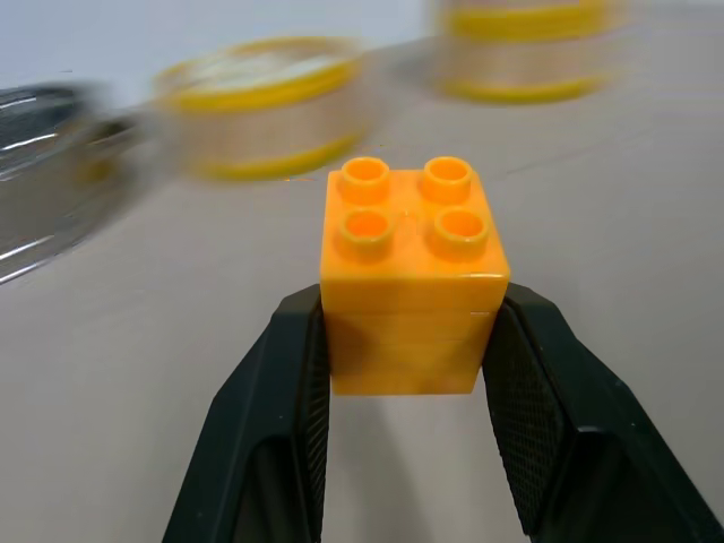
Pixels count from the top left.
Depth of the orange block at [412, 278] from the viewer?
7.4 cm
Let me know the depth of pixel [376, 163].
8.5 cm
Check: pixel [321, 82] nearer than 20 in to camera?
yes
